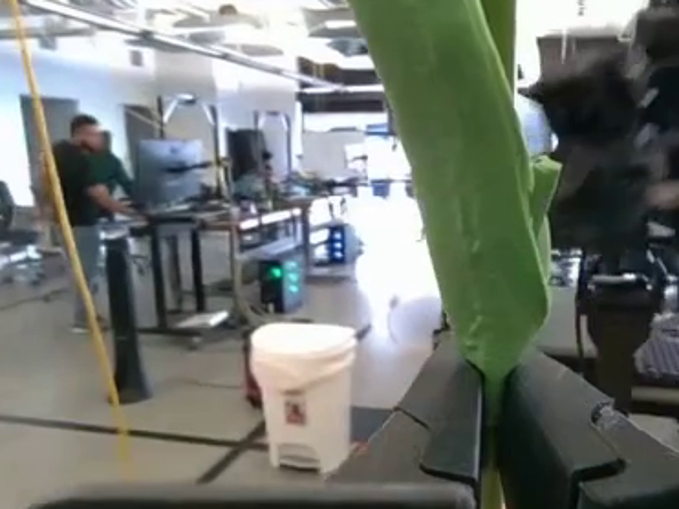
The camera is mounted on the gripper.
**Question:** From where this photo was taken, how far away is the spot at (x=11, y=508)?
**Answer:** The depth of the spot at (x=11, y=508) is 106 inches.

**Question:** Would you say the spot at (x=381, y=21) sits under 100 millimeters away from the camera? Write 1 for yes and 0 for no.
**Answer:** 1

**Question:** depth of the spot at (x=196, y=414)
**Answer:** The camera sees the spot at (x=196, y=414) at a depth of 137 inches.

